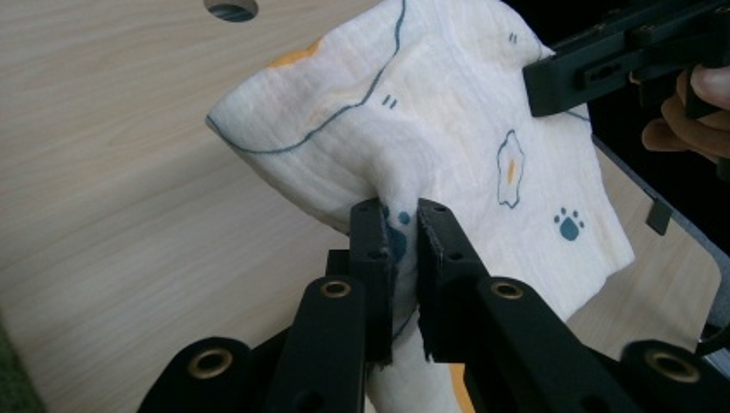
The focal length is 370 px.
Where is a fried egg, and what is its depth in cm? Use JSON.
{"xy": [512, 169], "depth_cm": 14.0}
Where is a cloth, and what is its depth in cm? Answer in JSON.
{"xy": [446, 129], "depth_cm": 11.9}
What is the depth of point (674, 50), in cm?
15.2
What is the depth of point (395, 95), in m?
0.105
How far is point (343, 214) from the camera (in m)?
0.102
